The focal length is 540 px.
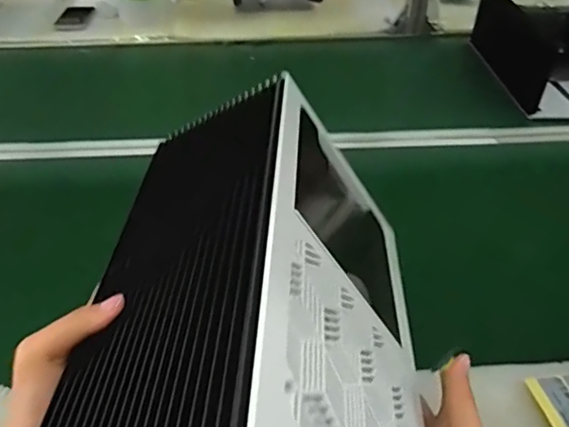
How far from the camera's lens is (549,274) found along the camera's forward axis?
879mm

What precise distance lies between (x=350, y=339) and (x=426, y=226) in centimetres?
69.3

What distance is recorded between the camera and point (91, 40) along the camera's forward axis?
116.0 cm

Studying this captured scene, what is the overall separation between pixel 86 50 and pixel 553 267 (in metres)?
0.99

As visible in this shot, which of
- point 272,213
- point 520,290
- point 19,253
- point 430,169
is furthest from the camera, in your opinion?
point 430,169

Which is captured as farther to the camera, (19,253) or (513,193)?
(513,193)

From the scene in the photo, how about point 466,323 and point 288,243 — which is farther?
point 466,323

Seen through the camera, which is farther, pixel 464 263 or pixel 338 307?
pixel 464 263

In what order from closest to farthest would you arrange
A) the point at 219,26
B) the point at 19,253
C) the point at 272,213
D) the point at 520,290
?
the point at 272,213
the point at 19,253
the point at 520,290
the point at 219,26

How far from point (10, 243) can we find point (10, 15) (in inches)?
28.25

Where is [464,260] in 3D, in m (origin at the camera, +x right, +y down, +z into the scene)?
(0.304, 0.078, 0.958)

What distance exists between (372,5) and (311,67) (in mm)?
229

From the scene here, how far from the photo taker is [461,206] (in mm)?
975

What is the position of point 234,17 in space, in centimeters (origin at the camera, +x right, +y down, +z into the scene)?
(-12.7, -47.9, 129.7)

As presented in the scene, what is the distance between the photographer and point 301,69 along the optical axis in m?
1.23

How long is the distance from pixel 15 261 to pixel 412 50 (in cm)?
96.0

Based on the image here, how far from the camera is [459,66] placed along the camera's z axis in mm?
1259

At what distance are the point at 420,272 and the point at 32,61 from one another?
903 millimetres

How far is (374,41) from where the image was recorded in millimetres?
1259

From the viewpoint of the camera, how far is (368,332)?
37.1 cm

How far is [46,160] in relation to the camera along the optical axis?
2.690 ft

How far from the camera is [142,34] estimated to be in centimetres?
119.3

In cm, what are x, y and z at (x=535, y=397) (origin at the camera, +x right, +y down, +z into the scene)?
(23.1, 17.0, 53.2)
